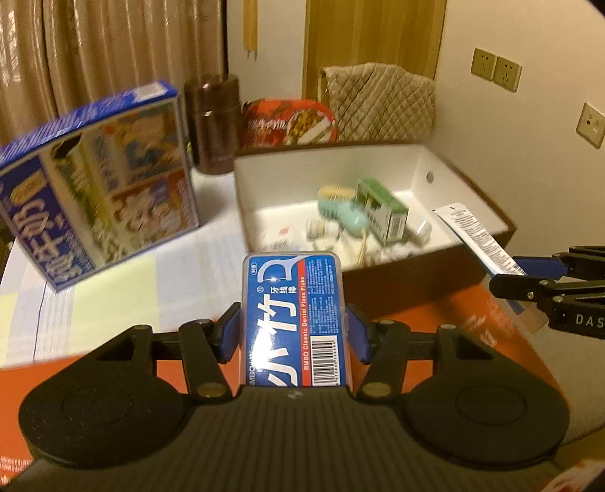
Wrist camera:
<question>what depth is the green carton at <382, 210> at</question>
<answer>Close to 38.7 cm.</answer>
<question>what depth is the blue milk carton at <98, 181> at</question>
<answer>Close to 28.5 cm.</answer>
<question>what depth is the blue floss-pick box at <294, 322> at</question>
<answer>Close to 12.8 cm.</answer>
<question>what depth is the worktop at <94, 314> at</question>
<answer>Close to 31.0 cm.</answer>
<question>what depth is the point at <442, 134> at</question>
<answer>Close to 83.9 cm.</answer>
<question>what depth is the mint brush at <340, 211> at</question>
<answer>Close to 40.7 cm.</answer>
